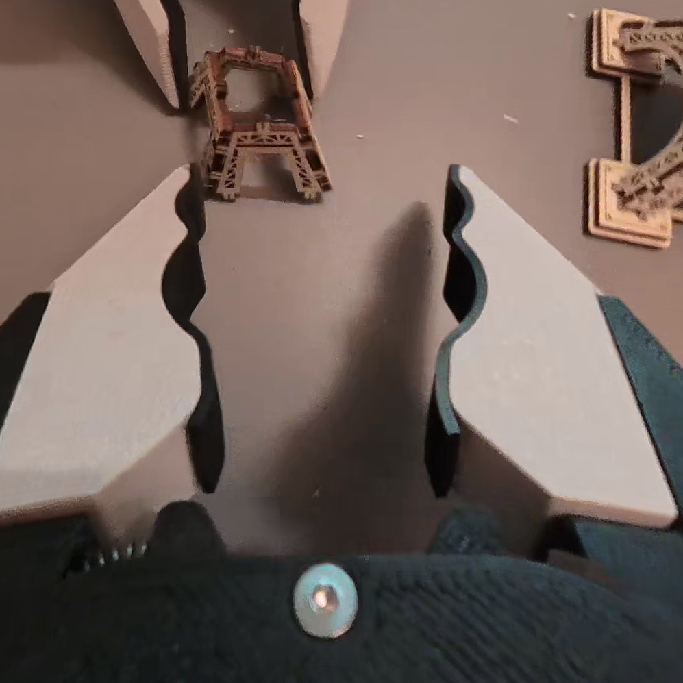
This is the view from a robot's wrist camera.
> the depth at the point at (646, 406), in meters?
0.077 m
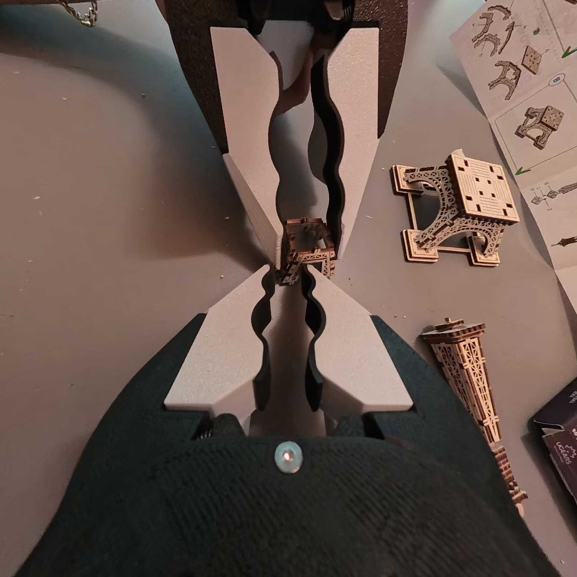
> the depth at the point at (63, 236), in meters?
0.133 m
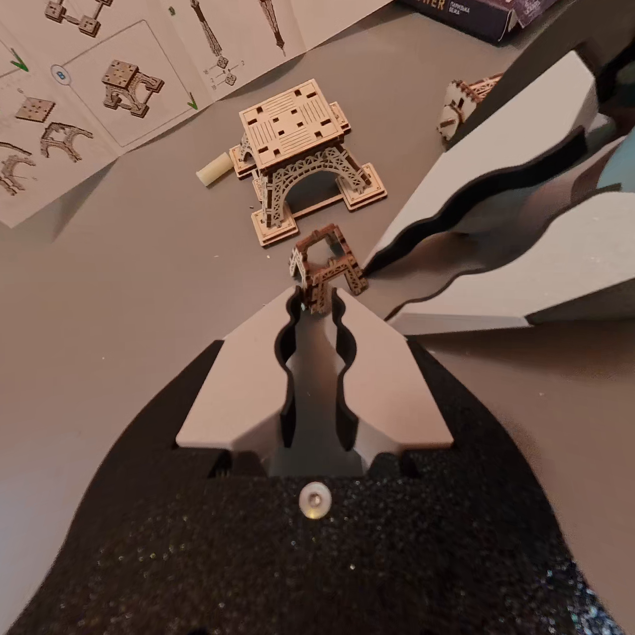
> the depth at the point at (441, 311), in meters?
0.105 m
